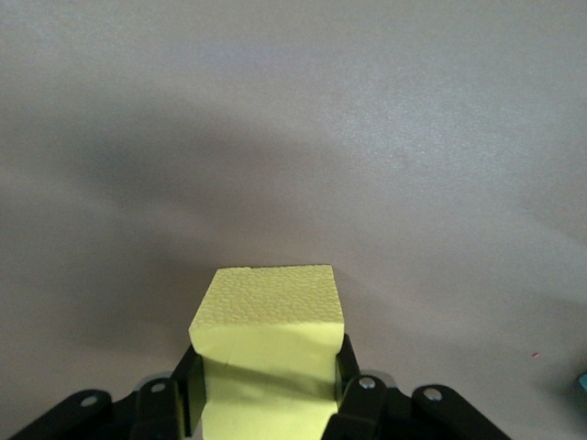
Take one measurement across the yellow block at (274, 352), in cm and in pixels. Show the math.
Actual span ~ 5.3 cm
Edge pixels: (198, 352), (337, 352)
Apparent span = 337 - 198 = 139 px
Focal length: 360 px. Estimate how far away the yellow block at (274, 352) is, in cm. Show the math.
Depth = focal length * actual span / apparent span = 360 * 5.3 / 139 = 13.7 cm
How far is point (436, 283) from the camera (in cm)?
19.0
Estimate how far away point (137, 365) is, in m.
0.201
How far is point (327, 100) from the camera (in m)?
0.169
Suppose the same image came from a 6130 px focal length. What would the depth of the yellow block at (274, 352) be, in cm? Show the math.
Depth = focal length * actual span / apparent span = 6130 * 5.3 / 139 = 233.7 cm
